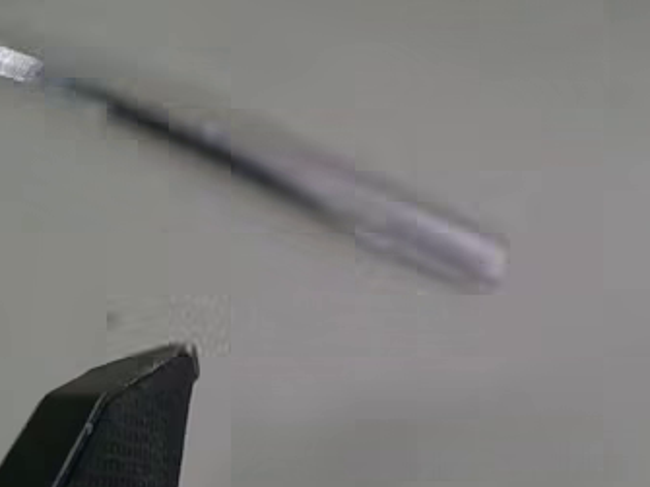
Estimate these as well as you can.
Of the two, the surface at (61, 82) and the surface at (406, 210), which is closest to the camera?
The surface at (61, 82)
What is the Euclidean distance between the surface at (247, 115) and the surface at (406, 210)?
4.2 cm
How far into the scene is the surface at (148, 445), counting from the camera?
8.2 cm
what depth is the surface at (247, 115) at
16.5 cm
What's the z-distance of the surface at (59, 482) from the camera?
6.4 cm
Depth of the surface at (57, 447) from the viewer?
6.8 cm
I need to know if the surface at (144, 476) is closer than 4 cm to the camera.
No
